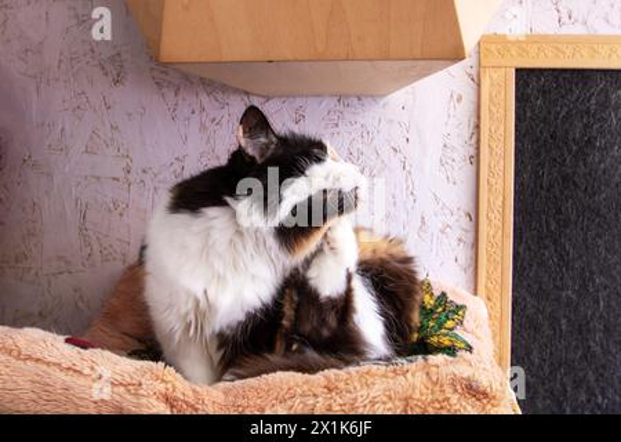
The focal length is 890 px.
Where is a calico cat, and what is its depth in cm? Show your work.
Pixel: (273, 264)
Endpoints: (149, 228), (417, 305)
Span in pixels = √((417 - 149)² + (305 - 228)²) = 279 px
True span ≈ 27.0 cm
Depth = focal length × true span / span in pixels = 890 × 27.0 / 279 = 86.1 cm
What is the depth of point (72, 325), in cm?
126.6
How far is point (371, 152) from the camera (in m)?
1.233
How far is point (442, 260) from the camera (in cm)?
124.5
